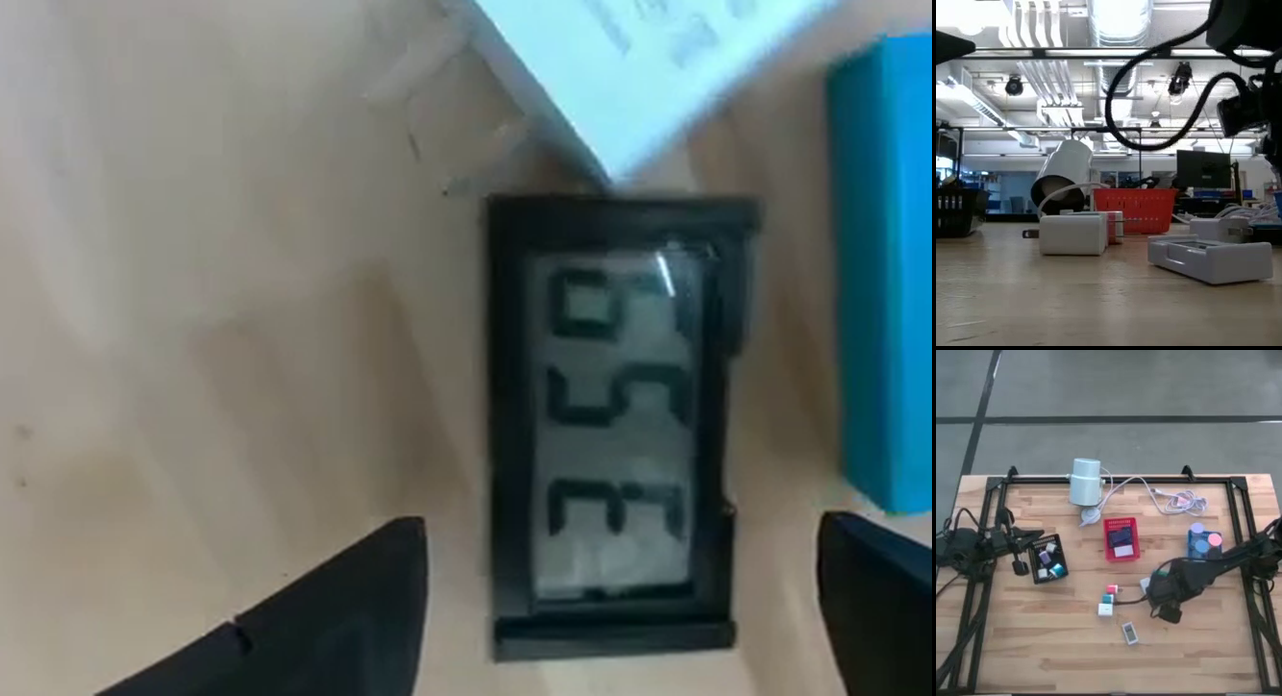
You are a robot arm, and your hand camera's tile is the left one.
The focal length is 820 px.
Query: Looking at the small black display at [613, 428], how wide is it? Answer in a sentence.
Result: To fit around the small black display at [613, 428], the fingers should spread 33 mm.
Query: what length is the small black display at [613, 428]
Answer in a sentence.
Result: The estimate for the length of the small black display at [613, 428] is 63 mm.
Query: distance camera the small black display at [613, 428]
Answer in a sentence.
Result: The small black display at [613, 428] is at a depth of 111 mm.
